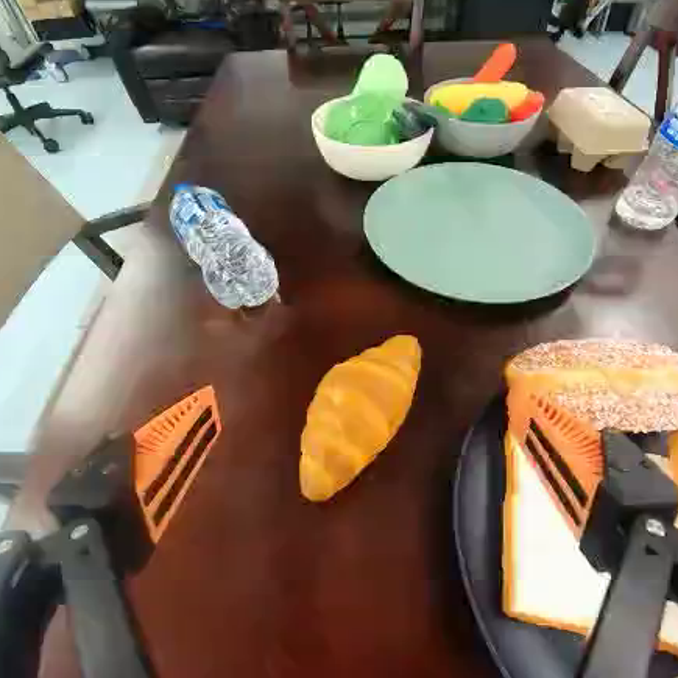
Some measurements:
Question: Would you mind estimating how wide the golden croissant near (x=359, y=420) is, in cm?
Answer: Just about 6.4 cm.

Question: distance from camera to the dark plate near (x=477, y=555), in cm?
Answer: Estimated at 22.1 cm.

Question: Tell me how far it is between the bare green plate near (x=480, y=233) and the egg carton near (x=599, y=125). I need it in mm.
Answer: roughly 237 mm

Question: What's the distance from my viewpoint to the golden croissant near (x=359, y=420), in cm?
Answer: Estimated at 24.4 cm.

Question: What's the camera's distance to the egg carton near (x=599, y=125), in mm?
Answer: 479 mm.

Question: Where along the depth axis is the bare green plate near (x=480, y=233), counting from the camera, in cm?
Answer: It's roughly 42.4 cm from the lens.

